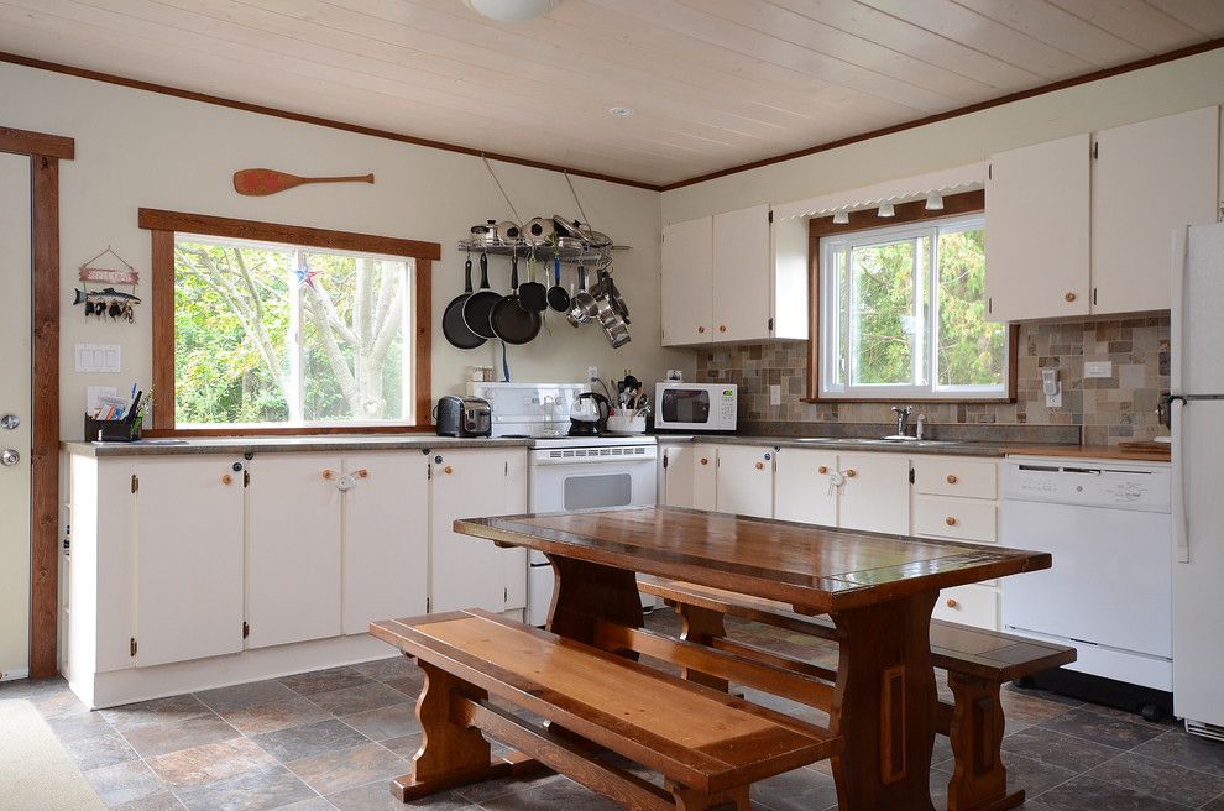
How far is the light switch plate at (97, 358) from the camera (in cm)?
379.9
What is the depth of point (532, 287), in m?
5.04
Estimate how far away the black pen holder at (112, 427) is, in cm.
358.0
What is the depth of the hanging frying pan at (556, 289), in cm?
512.5
